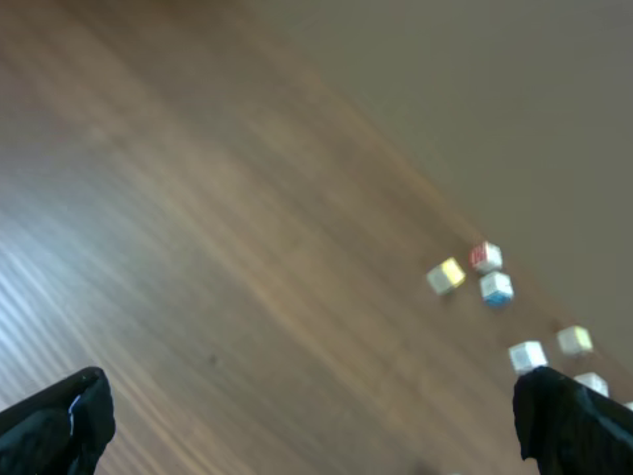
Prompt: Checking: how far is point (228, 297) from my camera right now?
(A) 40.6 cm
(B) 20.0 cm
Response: (A)

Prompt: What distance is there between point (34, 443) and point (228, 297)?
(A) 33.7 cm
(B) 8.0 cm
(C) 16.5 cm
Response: (A)

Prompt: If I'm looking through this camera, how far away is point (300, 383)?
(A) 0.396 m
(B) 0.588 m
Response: (A)

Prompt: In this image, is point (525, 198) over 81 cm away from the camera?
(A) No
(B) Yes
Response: (A)

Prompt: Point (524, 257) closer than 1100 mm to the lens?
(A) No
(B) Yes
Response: (B)

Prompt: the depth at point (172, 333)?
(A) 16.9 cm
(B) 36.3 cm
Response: (B)

